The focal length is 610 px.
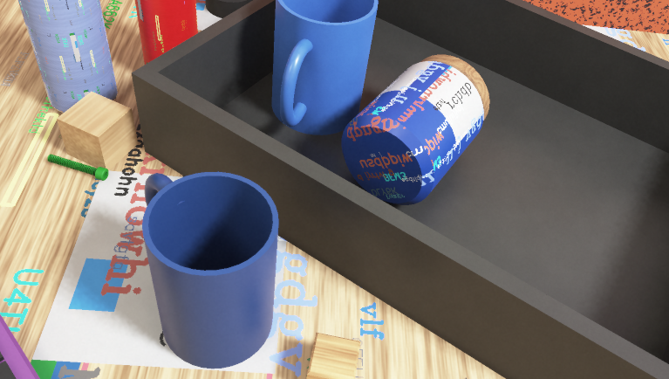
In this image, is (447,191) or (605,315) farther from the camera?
(447,191)

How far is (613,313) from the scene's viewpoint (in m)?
0.414

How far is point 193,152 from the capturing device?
0.432 meters

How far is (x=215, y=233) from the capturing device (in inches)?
14.54

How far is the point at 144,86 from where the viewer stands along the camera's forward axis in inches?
16.47

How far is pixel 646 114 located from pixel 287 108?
12.55 inches

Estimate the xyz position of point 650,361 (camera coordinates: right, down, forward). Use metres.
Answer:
(0.162, 0.088, 0.309)

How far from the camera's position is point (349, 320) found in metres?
0.392

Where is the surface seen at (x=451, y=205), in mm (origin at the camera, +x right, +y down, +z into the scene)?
(90, 12, 465)

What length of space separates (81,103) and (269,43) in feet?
0.536

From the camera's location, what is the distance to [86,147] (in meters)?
0.443

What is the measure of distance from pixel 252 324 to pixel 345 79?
0.210 metres

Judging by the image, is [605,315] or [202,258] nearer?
[202,258]

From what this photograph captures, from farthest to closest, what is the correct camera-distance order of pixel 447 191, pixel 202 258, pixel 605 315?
pixel 447 191 > pixel 605 315 > pixel 202 258

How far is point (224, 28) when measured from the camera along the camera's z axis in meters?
0.465

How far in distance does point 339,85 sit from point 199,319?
0.223 m

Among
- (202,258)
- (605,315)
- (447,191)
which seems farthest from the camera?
(447,191)

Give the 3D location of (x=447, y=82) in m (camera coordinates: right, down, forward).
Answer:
(0.083, -0.078, 0.443)

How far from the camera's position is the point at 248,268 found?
0.975 feet

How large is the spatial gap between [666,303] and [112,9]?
0.545m

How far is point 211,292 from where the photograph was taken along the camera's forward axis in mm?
300

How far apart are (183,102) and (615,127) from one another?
385 mm

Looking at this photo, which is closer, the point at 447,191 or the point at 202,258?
the point at 202,258
